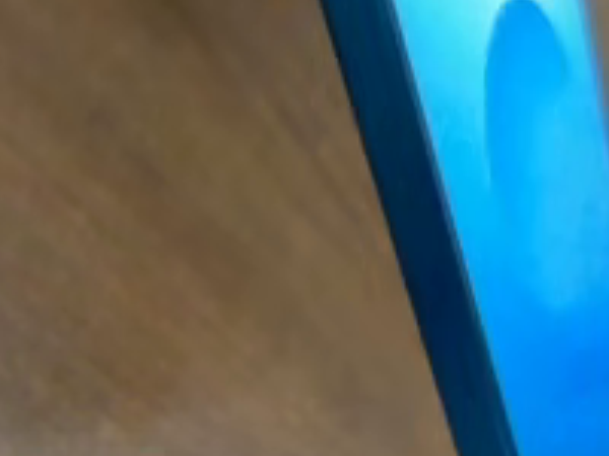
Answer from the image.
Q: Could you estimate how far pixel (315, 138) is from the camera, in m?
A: 0.376 m or so.
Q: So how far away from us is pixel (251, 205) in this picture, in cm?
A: The camera is 36.5 cm from pixel (251, 205).
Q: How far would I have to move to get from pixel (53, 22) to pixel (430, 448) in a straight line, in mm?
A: My estimate is 250 mm.
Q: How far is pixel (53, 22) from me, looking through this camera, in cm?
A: 31.0 cm, roughly.
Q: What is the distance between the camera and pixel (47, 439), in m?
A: That's 0.334 m.
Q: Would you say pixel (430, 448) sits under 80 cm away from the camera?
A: Yes
